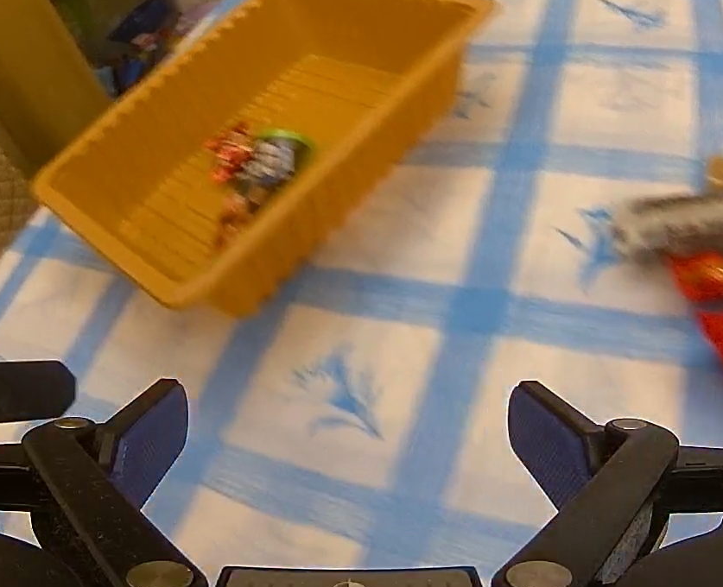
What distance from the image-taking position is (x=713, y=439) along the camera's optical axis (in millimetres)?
243

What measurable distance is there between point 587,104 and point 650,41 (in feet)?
0.290

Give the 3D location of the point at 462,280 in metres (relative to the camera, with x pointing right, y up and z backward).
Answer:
(0.052, 0.007, -0.333)

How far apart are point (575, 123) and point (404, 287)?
15.5 centimetres

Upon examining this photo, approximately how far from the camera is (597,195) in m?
0.339

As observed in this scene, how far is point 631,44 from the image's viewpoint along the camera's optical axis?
40.8 centimetres

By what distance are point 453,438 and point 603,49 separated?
0.298 meters

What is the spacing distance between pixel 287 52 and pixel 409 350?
0.300m

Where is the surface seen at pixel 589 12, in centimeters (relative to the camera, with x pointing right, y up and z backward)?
(17.8, 21.4, -44.4)

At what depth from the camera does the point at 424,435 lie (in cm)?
28.9

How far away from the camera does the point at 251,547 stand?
0.278m

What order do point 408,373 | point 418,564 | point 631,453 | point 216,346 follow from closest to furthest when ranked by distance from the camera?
point 631,453
point 418,564
point 408,373
point 216,346

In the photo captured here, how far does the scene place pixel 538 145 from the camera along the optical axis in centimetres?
37.6

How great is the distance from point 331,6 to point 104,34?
1036 mm

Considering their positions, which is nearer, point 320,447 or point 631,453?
point 631,453

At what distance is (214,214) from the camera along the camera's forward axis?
1.387 ft

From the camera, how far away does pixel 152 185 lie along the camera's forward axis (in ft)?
1.498

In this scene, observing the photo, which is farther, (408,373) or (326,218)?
(326,218)

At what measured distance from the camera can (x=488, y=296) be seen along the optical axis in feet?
1.060

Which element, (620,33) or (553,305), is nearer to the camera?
(553,305)

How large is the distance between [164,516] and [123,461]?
0.230 meters

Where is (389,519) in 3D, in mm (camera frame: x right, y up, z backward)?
(12, -99, -270)

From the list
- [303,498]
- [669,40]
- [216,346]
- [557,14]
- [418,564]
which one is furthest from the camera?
[557,14]
